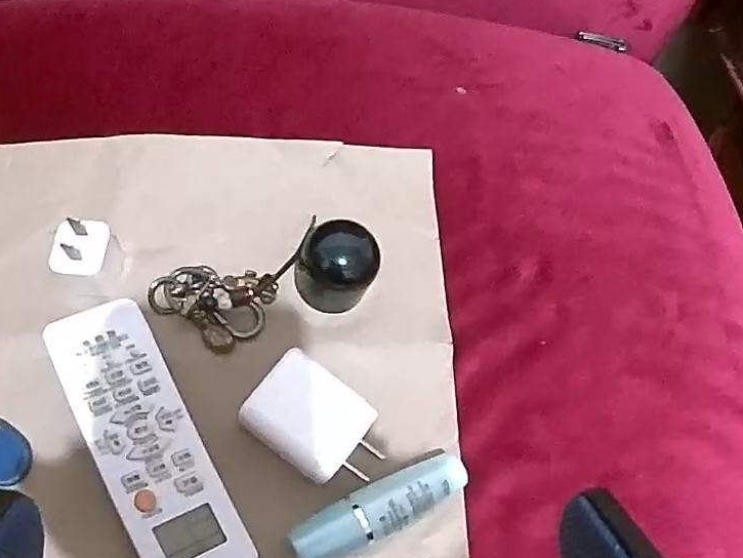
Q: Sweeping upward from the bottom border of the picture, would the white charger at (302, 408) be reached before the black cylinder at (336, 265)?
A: Yes.
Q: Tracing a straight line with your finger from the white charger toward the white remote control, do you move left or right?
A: Left.
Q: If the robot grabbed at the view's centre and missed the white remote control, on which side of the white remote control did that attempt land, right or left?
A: Right.
